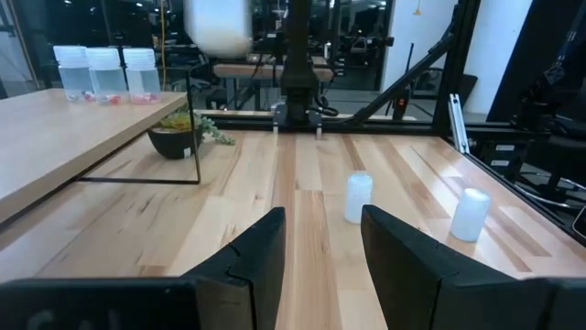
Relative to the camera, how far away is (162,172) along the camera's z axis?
522 mm

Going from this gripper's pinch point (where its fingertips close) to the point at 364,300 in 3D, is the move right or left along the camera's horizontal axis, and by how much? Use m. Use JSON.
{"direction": "right", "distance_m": 0.057}

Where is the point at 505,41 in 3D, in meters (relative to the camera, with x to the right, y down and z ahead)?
(2.374, -1.429, 3.311)

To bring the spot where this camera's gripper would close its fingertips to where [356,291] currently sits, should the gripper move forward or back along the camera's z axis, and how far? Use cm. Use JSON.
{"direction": "forward", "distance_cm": 18.9}

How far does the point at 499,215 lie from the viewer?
1.413ft

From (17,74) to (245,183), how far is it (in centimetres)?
481.1

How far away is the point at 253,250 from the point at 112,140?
0.788 feet

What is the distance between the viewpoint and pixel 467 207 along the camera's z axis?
0.361m

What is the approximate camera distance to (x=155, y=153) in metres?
0.597

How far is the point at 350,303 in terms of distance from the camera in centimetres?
28.5

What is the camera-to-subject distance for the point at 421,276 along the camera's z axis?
0.064 meters

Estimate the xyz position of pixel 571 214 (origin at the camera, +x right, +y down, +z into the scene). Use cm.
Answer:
(41.0, 6.8, 43.5)

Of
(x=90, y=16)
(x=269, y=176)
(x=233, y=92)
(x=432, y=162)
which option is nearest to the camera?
(x=269, y=176)

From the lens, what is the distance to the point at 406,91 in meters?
0.802

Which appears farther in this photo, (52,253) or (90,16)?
(90,16)

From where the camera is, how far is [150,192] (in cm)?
46.2

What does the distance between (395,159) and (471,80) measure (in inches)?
155.45

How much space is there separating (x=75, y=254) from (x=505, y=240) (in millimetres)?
523

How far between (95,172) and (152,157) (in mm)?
101

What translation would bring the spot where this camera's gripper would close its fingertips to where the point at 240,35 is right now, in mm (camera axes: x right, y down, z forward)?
(-42, -96, 62)

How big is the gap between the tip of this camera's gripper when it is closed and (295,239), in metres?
0.270

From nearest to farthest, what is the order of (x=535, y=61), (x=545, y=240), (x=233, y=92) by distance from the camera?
1. (x=545, y=240)
2. (x=535, y=61)
3. (x=233, y=92)

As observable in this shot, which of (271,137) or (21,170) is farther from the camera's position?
(271,137)

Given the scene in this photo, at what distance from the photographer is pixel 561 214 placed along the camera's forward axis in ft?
1.477

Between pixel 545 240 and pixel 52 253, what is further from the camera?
pixel 545 240

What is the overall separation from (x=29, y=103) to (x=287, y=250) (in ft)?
1.138

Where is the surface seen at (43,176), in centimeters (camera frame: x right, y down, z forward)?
(-16.0, 0.5, 18.5)
